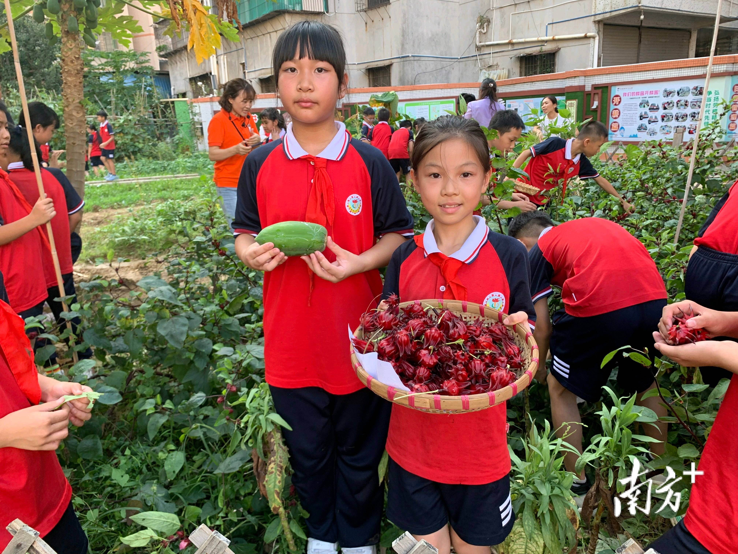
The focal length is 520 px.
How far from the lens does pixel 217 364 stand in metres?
2.83

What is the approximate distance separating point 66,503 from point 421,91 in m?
15.1

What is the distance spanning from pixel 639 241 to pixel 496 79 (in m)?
15.8

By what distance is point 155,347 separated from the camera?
309cm

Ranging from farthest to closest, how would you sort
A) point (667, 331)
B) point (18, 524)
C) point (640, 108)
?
point (640, 108) > point (667, 331) > point (18, 524)

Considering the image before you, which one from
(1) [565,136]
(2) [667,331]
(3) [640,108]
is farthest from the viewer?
(3) [640,108]

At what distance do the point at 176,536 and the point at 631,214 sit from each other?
13.2 feet

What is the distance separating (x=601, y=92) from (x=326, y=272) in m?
12.3

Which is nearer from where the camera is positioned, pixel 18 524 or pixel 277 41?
pixel 18 524

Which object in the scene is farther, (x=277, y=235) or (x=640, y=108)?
(x=640, y=108)

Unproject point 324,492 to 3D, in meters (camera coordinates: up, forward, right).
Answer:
(-0.87, 2.09, -0.18)

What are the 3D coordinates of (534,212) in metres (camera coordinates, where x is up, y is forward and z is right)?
(0.40, 3.21, 1.03)

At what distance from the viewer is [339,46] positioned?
71.2 inches

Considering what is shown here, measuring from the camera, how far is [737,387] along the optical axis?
143 cm

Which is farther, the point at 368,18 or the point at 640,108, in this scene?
the point at 368,18

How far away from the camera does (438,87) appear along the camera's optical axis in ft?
50.0

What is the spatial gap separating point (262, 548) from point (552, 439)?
1601 millimetres

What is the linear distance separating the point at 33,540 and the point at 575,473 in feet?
7.16

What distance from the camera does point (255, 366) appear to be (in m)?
2.50

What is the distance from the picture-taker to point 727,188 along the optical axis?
390 cm

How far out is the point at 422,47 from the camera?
18547 millimetres

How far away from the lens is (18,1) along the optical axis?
3668 mm

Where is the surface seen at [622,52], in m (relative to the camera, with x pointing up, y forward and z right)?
(6.77, 15.60, 7.66)
